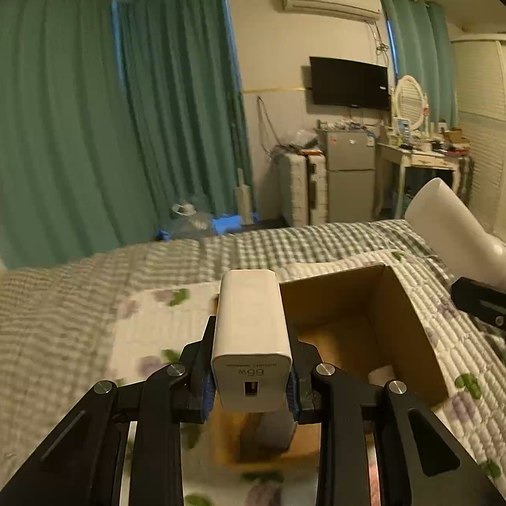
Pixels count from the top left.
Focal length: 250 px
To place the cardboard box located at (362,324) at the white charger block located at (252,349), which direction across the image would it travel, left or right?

left

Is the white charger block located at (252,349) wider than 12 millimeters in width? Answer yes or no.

yes

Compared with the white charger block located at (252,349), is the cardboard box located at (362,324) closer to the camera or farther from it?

farther

